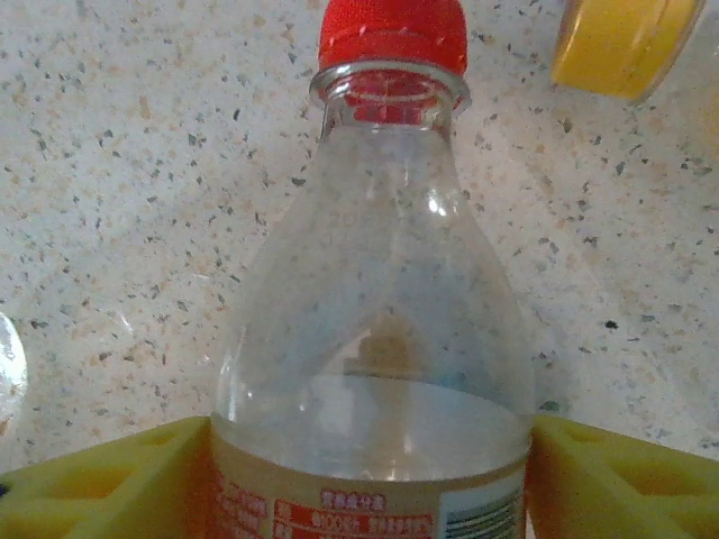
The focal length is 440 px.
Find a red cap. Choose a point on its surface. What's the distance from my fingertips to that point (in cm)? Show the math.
Where the fingertips would meet: pixel (367, 437), depth ≈ 9.3 cm
Red cap: pixel (410, 30), depth ≈ 7.9 cm
Ahead = object depth − fingertip depth = 7.9 − 9.3 = -1.4 cm
Right of the fingertips ≈ 0.8 cm
Down from the fingertips ≈ -7.9 cm
Straight-line distance = √(ahead² + right² + down²) = √((-1.4)² + 0.8² + (-7.9)²) = 8.1 cm
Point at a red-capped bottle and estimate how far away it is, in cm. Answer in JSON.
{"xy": [375, 398], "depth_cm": 6.8}
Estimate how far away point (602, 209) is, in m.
0.112
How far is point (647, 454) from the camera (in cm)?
7.1
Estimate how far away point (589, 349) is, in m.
0.112
